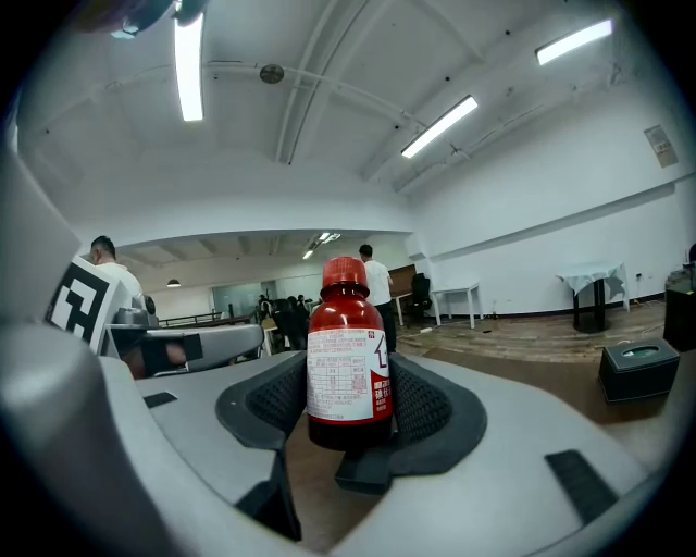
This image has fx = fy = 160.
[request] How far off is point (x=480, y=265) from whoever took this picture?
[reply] 114.6 in from the camera.
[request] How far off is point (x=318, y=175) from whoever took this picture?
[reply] 116.9 in from the camera.
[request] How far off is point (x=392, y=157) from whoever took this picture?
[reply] 109.8 in from the camera.
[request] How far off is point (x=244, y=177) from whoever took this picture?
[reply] 91.4 in from the camera.
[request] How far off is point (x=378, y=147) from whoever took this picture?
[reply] 108.4 in from the camera.
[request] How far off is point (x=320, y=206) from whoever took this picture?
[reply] 113.9 in from the camera.
